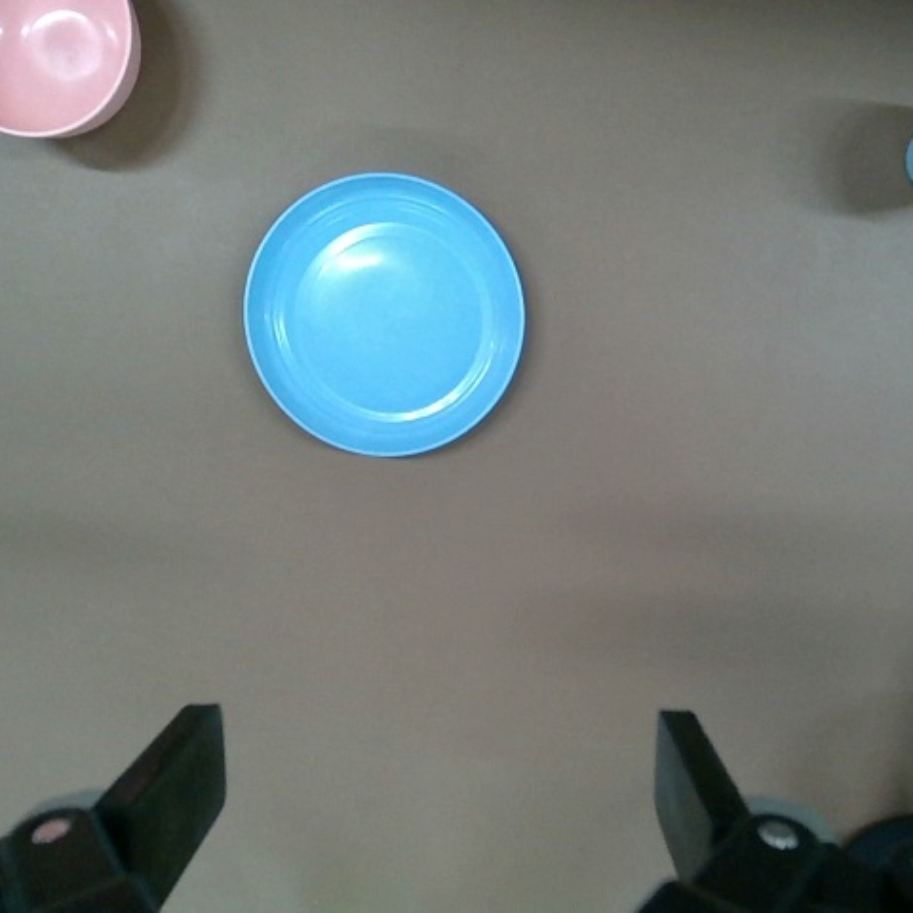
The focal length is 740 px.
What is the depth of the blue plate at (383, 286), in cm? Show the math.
Physical size ≈ 20.0 cm
Edges: (385, 174), (385, 455)
Apparent size = 455 - 174 = 281 px
Distance from the camera = focal length · physical size / apparent size = 740 · 20.0 / 281 = 52.7 cm
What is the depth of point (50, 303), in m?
0.538
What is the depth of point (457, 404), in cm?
54.9
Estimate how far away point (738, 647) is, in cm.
60.1
